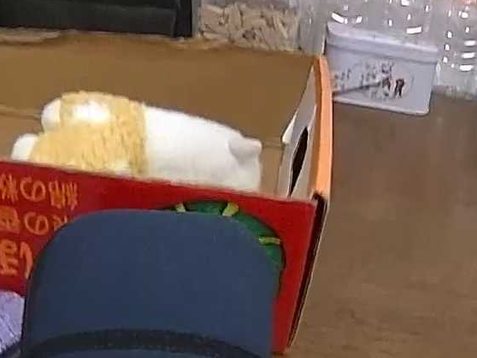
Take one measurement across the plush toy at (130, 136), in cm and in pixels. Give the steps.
Real size: about 11.4 cm
Edge pixels: (43, 125), (259, 153)
Size in pixels = sqrt((259 - 43)^2 + (153 - 125)^2) = 218 px
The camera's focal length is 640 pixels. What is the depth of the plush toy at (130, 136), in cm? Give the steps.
Distance = focal length * real size / size in pixels = 640 * 11.4 / 218 = 33.5 cm
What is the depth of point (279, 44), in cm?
54.3
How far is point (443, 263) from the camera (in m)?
0.32
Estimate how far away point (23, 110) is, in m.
0.48
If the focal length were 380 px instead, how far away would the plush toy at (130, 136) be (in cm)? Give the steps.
Distance = focal length * real size / size in pixels = 380 * 11.4 / 218 = 19.9 cm
